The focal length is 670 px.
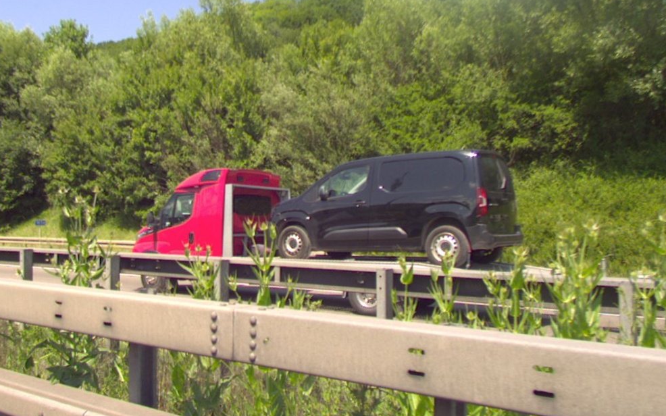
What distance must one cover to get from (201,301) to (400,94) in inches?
722

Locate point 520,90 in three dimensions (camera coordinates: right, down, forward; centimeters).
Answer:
(660, -415, 2625)

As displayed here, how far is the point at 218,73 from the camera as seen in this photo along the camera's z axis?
33915 millimetres

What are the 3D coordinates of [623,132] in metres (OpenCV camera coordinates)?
(9.82, -2.57, 25.75)

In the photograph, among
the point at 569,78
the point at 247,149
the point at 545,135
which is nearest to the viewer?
the point at 569,78

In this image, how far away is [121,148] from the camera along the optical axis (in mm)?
33461

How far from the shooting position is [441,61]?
99.0 feet

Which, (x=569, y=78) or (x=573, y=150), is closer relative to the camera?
(x=569, y=78)

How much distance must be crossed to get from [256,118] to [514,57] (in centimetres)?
1082

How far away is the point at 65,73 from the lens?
39846 millimetres

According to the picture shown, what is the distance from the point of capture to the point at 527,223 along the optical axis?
1022 cm

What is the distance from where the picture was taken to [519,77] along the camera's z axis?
28.6 m

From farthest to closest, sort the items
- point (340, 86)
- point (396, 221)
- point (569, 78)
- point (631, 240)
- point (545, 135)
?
point (340, 86) → point (545, 135) → point (569, 78) → point (396, 221) → point (631, 240)

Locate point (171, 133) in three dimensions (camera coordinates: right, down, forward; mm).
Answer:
(-7264, -3274, 29678)

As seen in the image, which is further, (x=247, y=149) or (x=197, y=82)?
(x=197, y=82)

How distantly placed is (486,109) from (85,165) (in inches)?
821

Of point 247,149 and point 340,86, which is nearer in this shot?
point 247,149

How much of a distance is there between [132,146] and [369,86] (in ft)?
38.6

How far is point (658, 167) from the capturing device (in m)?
23.8

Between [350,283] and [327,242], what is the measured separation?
28.3 feet

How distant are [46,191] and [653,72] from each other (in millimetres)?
33738

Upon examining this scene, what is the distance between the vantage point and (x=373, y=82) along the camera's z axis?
29.1 metres

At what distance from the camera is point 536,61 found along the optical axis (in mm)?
26877
